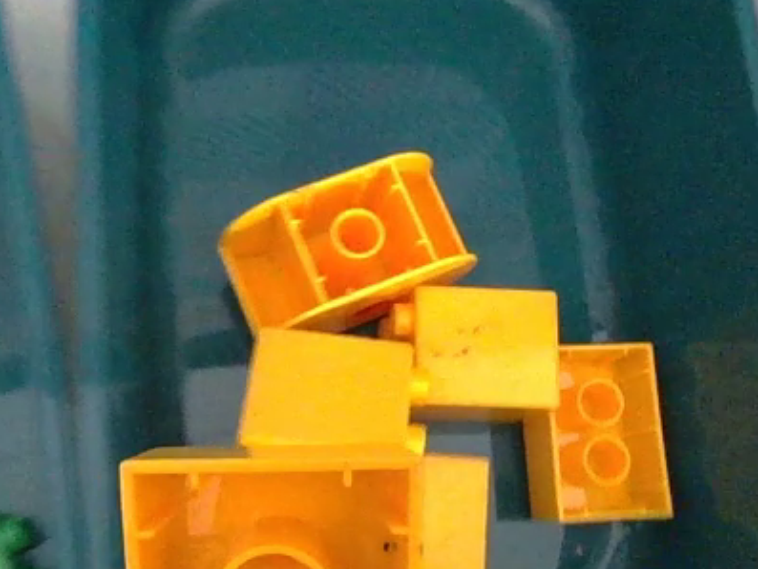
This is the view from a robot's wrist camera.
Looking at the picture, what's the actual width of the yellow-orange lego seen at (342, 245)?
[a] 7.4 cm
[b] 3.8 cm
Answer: [b]
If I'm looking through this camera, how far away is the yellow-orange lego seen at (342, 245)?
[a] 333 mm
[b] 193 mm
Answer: [b]
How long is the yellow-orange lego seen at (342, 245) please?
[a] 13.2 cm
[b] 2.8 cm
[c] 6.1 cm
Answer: [c]
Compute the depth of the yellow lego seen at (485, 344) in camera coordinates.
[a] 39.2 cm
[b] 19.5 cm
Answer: [b]
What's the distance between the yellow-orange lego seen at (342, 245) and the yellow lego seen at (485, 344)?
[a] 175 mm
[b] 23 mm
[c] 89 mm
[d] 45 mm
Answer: [d]
